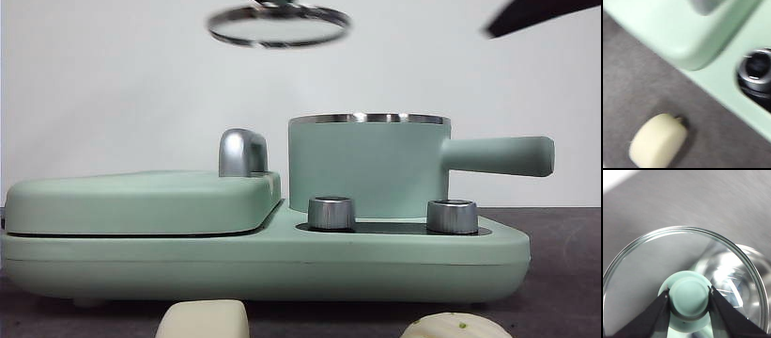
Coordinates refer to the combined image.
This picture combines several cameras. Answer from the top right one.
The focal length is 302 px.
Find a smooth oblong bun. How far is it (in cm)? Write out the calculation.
Position in the image: (657, 144)
Endpoints: (639, 167), (676, 117)
Size in the image = √((676 - 639)² + (167 - 117)²) = 62 px
Actual size ≈ 6.4 cm
Depth = focal length × actual size / size in the image = 302 × 6.4 / 62 = 31.2 cm
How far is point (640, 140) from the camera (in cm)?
31.3
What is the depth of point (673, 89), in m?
0.37
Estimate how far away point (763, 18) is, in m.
0.29
